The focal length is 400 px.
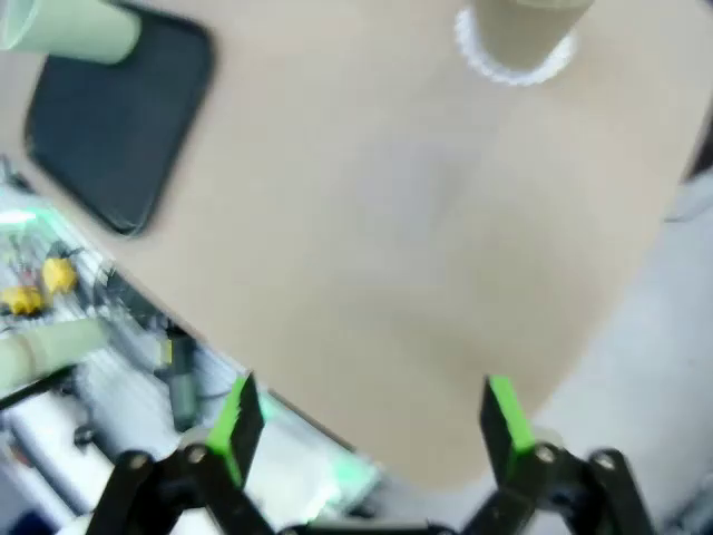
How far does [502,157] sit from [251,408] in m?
0.275

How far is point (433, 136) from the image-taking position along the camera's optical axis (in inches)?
12.52

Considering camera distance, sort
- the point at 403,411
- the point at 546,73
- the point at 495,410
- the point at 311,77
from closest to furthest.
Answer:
the point at 495,410
the point at 546,73
the point at 311,77
the point at 403,411

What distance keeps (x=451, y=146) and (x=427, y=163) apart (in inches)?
0.99

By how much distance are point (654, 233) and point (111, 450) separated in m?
1.008

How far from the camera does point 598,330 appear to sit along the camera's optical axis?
305 millimetres

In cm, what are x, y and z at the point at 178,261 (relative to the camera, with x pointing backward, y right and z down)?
(-40.5, -19.2, -1.8)

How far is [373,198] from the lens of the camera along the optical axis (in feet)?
1.115

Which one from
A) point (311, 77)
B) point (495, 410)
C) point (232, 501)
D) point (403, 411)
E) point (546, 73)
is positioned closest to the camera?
point (232, 501)

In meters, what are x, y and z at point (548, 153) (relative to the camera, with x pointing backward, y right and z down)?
(-0.296, 0.157, -0.103)

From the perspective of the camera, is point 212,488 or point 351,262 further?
point 351,262

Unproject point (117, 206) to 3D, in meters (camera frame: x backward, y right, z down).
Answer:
(-0.417, -0.286, -0.085)

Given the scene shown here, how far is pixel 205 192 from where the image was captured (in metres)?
0.382

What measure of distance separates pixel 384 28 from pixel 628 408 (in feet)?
3.211

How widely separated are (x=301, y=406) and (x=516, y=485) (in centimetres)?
34.0

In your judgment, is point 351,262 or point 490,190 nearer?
point 490,190

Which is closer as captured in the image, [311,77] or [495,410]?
[495,410]

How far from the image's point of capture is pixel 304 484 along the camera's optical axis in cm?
51.6

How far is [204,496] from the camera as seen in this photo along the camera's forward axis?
3.11 inches

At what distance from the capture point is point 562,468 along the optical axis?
0.085 metres

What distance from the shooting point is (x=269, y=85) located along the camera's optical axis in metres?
0.345

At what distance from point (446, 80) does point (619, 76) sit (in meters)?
0.158

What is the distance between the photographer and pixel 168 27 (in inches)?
14.06
